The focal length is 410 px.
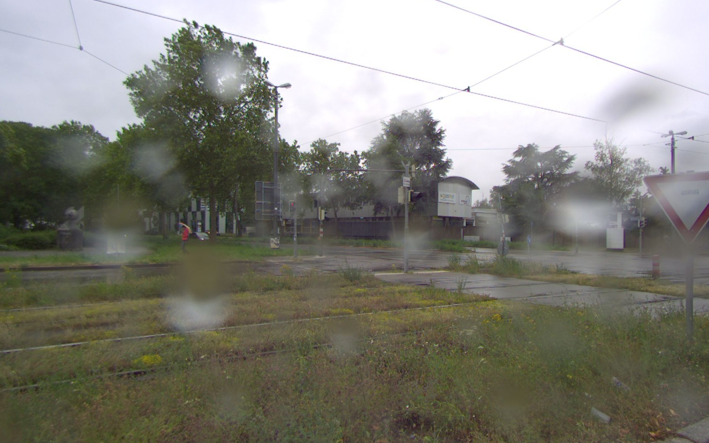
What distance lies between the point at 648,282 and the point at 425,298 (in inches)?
285

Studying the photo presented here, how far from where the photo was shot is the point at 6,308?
695 centimetres

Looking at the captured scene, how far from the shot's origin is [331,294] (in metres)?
8.56

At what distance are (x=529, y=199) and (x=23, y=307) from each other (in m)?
50.6

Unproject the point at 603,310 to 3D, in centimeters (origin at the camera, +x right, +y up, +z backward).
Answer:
(372, -127, -608)

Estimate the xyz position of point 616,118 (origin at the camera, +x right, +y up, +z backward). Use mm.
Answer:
(3001, 1131, -4692)

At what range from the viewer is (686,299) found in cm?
862

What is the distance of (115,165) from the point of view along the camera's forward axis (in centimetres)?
4128

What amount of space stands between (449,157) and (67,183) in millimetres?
46846

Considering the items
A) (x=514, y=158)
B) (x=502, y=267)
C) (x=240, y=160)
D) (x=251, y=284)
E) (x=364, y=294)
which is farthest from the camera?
(x=514, y=158)

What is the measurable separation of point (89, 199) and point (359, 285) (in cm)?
4953

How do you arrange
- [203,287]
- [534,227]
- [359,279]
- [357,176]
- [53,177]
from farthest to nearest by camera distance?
1. [357,176]
2. [534,227]
3. [53,177]
4. [359,279]
5. [203,287]

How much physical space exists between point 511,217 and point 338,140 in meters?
25.1

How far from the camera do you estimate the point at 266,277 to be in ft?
35.2

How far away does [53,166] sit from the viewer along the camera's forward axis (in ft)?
145

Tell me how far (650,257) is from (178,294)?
14132mm

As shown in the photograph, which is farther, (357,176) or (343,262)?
(357,176)

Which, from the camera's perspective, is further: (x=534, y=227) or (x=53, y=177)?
(x=534, y=227)

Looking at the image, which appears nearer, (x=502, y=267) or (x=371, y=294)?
(x=371, y=294)

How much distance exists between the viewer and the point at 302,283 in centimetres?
1084

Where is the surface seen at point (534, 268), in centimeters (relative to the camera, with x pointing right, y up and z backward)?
(661, -168, -1501)

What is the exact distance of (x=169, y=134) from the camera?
31947mm

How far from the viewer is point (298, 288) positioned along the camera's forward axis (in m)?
9.68
